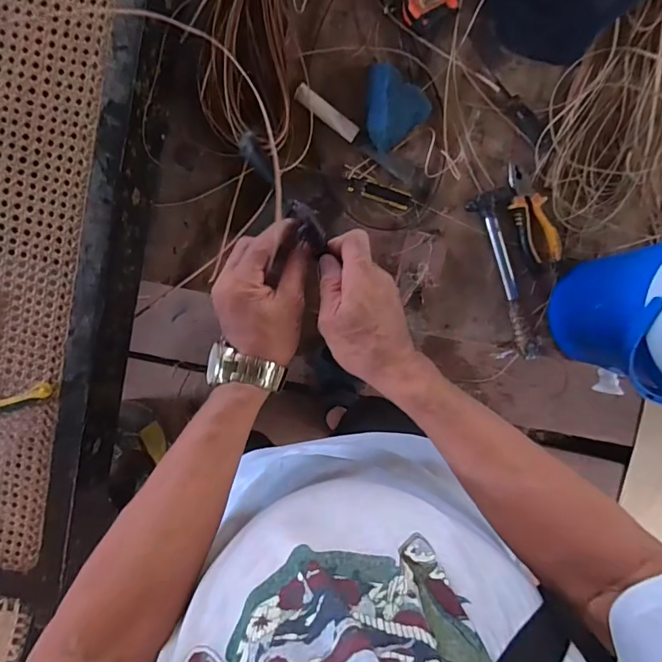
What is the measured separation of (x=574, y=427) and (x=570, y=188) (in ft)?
3.061

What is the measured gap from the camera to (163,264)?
23.54 inches

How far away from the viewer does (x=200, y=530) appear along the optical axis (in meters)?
0.338

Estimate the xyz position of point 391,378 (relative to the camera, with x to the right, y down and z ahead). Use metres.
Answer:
(0.049, 0.038, 0.361)

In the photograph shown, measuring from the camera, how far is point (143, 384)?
138.9 centimetres

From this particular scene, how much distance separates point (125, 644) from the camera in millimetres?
287

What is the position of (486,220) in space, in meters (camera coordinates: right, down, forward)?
(0.213, -0.151, 0.605)

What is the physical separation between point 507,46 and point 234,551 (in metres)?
0.673

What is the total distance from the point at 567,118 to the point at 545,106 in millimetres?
35

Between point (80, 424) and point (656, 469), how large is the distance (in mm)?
1517

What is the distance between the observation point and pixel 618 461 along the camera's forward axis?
130.8 cm

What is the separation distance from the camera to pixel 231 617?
0.889 ft

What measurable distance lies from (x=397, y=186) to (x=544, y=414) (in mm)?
999

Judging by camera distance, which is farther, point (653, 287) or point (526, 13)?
point (526, 13)

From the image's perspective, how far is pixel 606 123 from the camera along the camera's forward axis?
1.957 feet

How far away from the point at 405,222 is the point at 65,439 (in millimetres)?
510

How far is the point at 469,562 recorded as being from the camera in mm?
291

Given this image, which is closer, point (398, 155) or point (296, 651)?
point (296, 651)

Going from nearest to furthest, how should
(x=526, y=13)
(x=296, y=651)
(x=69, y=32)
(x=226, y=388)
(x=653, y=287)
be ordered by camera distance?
(x=296, y=651)
(x=226, y=388)
(x=653, y=287)
(x=69, y=32)
(x=526, y=13)

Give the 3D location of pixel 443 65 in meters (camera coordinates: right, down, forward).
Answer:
(0.149, -0.353, 0.588)

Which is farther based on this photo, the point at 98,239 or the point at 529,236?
the point at 529,236

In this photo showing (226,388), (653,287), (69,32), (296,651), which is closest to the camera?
(296,651)

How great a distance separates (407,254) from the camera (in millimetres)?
608
